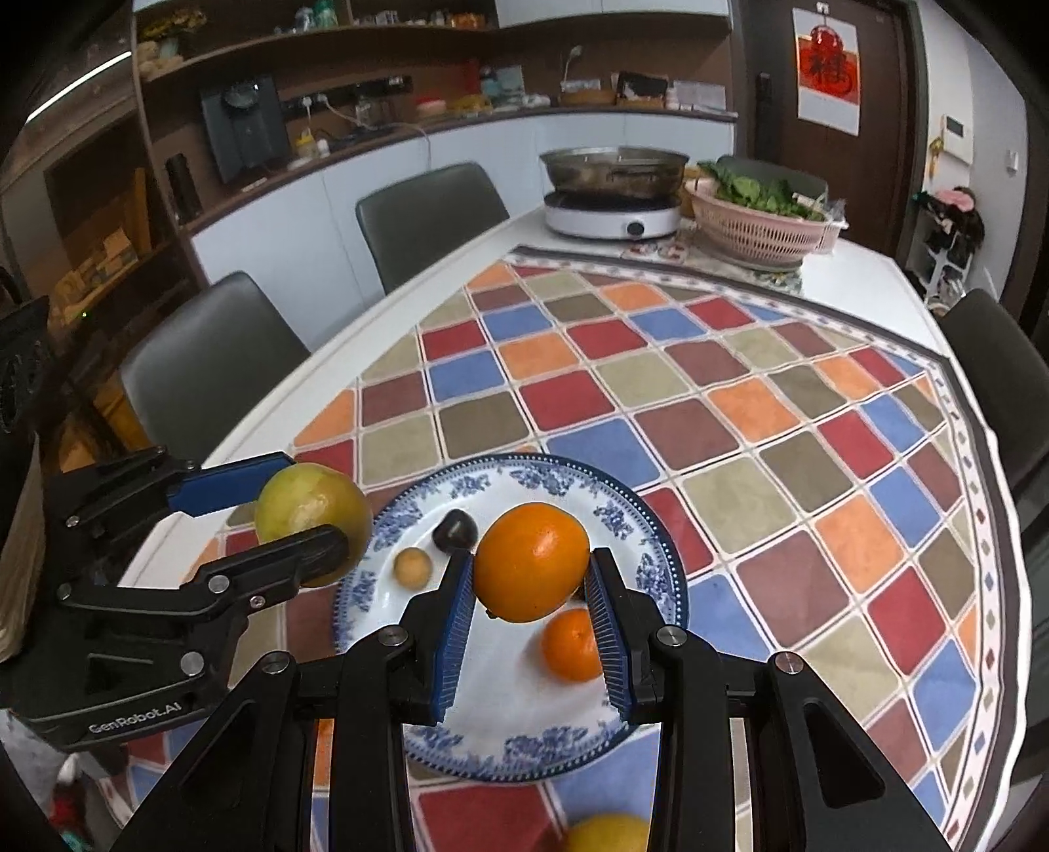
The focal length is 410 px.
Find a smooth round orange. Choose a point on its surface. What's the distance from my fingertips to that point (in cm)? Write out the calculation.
Where the fingertips would meet: at (534, 562), depth: about 12.9 cm
Smooth round orange: at (533, 557), depth: about 10.6 cm
Ahead = object depth - fingertip depth = 10.6 - 12.9 = -2.3 cm
Right of the fingertips: about 0.0 cm
Down from the fingertips: about -0.8 cm
Distance = sqrt(ahead^2 + right^2 + down^2) = sqrt((-2.3)^2 + 0.0^2 + (-0.8)^2) = 2.4 cm
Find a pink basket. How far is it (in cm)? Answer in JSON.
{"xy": [752, 234], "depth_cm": 44.4}
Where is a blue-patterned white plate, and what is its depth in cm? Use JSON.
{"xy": [515, 723], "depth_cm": 18.1}
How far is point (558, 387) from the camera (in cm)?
36.2
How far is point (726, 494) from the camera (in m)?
0.265
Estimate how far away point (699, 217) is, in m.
0.513
